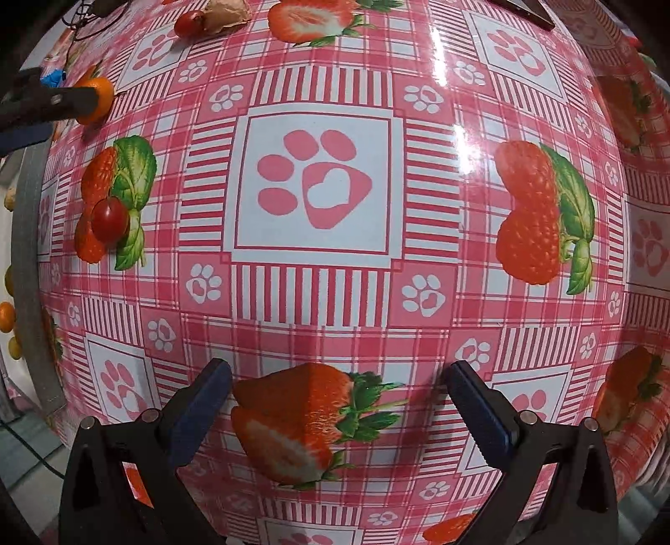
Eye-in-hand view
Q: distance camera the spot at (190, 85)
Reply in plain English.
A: Looking through the camera, the spot at (190, 85) is about 0.109 m away.
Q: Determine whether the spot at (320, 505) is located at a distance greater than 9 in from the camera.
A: nope
